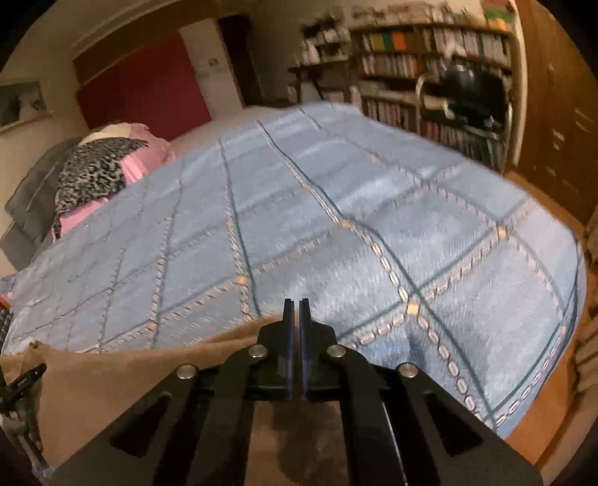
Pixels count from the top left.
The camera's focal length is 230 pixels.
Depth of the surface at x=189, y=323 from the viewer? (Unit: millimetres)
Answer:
212 mm.
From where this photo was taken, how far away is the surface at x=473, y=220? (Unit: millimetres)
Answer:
188 mm.
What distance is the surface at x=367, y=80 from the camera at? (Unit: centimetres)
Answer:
180.9 cm.
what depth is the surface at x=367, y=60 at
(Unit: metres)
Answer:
1.639 m.
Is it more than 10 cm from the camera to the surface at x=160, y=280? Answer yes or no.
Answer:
Yes.
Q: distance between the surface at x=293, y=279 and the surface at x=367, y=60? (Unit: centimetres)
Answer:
247.4 cm.
